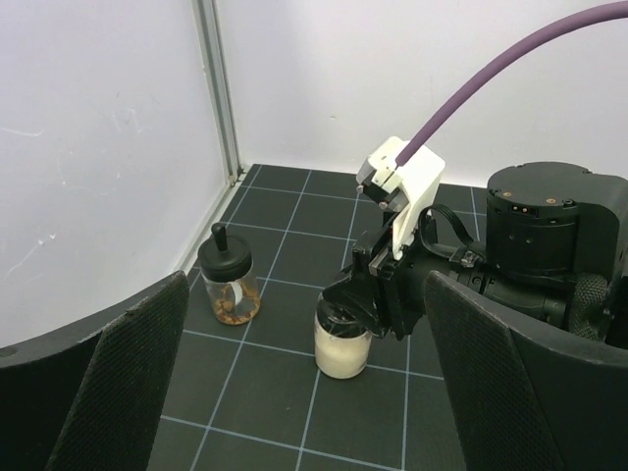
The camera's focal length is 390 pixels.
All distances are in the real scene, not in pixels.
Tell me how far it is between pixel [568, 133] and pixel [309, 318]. 53.8 cm
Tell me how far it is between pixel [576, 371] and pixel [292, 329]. 45.3 cm
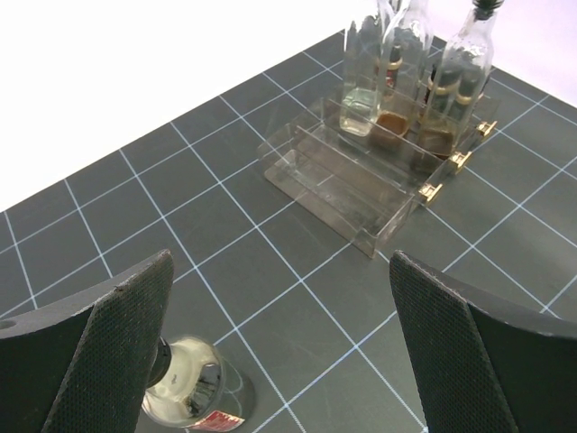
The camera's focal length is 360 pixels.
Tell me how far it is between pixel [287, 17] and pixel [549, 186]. 55.4 cm
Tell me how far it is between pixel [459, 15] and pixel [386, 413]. 78.3 cm
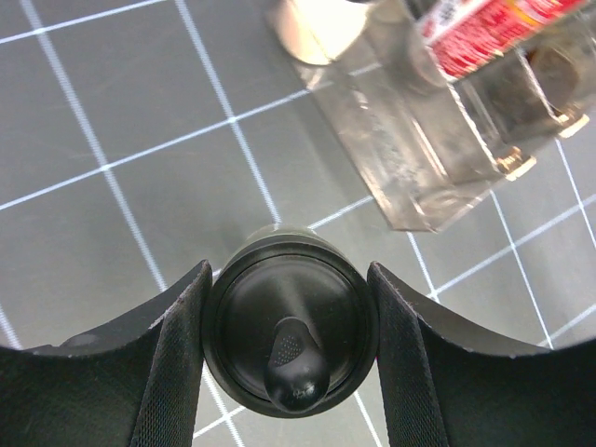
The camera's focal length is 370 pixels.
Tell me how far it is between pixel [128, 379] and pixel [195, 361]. 4.8 cm
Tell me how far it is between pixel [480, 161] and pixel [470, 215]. 7.4 cm
